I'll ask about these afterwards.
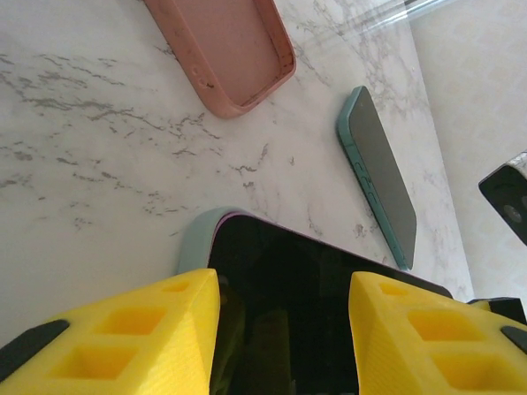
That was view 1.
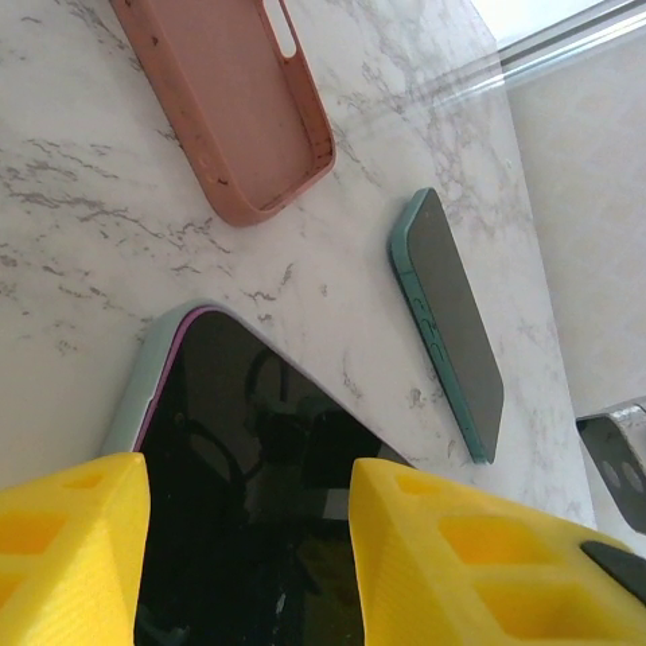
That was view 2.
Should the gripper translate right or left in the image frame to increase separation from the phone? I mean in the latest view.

Left.

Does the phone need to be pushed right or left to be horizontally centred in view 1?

Left.

